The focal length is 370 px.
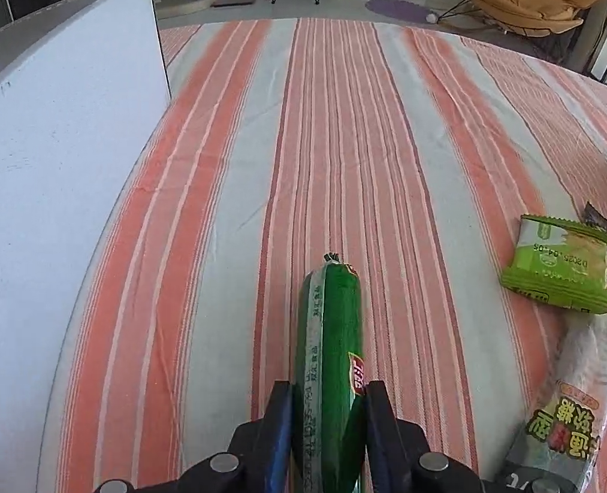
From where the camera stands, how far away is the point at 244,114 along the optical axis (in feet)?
0.76

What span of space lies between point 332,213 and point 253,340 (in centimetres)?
7.4

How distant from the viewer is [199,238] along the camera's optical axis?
0.17m

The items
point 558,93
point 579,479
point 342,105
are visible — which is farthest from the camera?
point 558,93

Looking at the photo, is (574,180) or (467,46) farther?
(467,46)

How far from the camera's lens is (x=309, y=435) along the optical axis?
0.10 meters

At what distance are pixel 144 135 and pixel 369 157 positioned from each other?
0.14 meters

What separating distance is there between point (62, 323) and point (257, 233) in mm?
100

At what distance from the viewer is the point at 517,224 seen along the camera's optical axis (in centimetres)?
18.0

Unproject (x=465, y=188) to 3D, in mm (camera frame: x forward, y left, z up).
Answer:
(194, -91, 35)

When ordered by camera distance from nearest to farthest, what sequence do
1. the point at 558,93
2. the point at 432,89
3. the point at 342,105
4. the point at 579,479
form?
1. the point at 579,479
2. the point at 342,105
3. the point at 432,89
4. the point at 558,93

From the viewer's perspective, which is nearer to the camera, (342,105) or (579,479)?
(579,479)

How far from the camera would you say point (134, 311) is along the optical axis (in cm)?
14.5

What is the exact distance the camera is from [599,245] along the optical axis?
14.7 centimetres

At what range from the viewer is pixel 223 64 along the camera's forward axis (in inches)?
11.19

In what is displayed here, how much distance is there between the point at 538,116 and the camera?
0.861 feet

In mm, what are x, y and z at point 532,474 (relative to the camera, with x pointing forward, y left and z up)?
(93, -81, -78)

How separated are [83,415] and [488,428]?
0.16 metres

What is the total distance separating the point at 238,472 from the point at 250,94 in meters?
0.24

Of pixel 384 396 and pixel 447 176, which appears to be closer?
pixel 384 396

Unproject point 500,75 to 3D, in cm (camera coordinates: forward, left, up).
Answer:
(30.5, -19.1, 18.0)

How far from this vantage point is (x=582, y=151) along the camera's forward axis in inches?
9.37

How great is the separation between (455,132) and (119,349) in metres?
0.23
